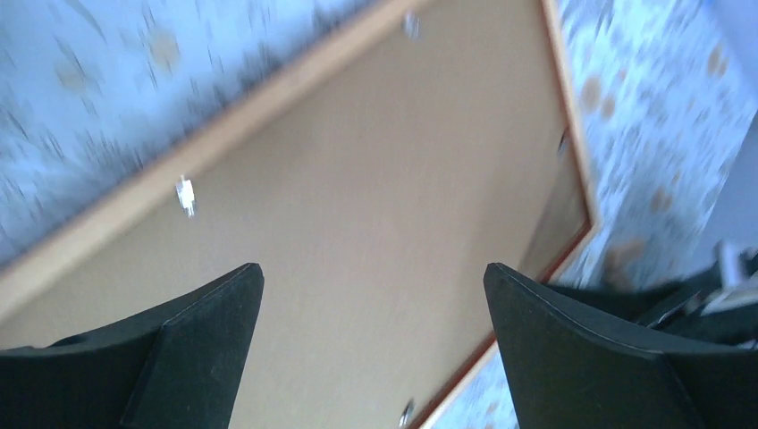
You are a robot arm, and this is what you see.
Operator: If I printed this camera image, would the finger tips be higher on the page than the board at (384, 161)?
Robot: no
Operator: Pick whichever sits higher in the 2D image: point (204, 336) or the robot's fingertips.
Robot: the robot's fingertips
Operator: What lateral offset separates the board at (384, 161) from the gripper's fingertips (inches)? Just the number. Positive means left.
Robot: -0.2
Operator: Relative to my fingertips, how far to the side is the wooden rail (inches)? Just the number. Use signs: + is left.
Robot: +3.4
